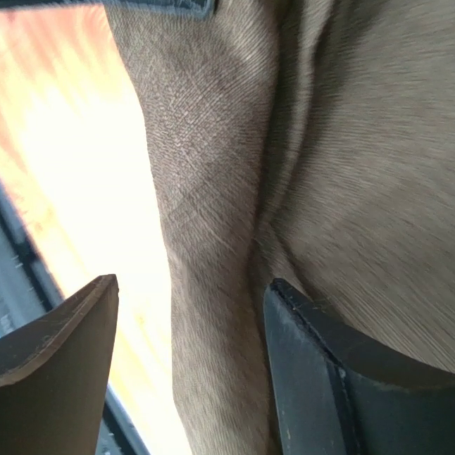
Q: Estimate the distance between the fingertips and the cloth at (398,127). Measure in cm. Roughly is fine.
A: About 8 centimeters
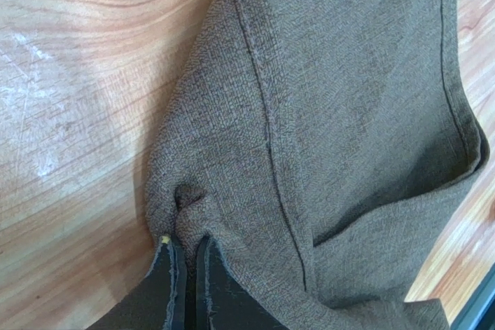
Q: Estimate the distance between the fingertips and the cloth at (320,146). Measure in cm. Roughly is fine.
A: About 9 centimeters
